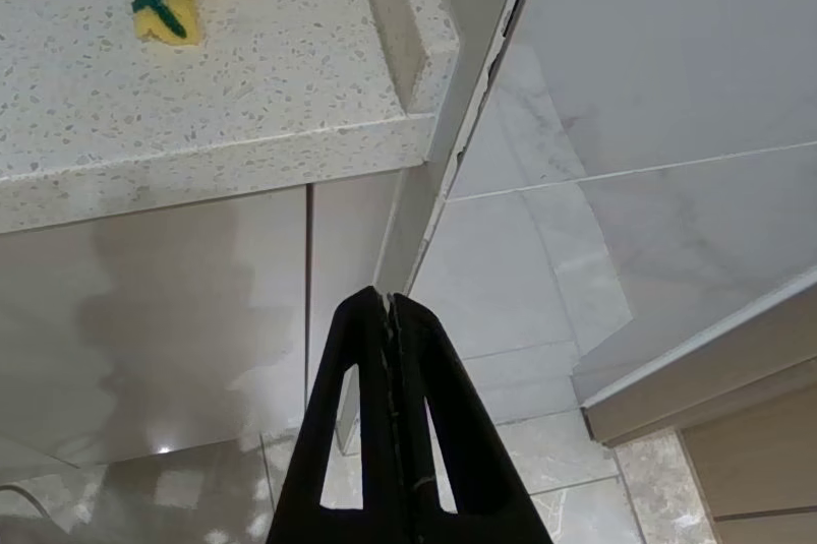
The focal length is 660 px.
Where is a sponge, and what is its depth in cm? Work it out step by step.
Location: (164, 9)
Edges: (132, 7), (195, 8)
Span in pixels = √((195 − 132)² + (8 − 7)²) = 63 px
Real span ≈ 2.8 cm
Distance = focal length × real span / span in pixels = 660 × 2.8 / 63 = 29.3 cm
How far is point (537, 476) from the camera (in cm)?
109.6
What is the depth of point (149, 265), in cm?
42.1
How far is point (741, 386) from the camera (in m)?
0.788
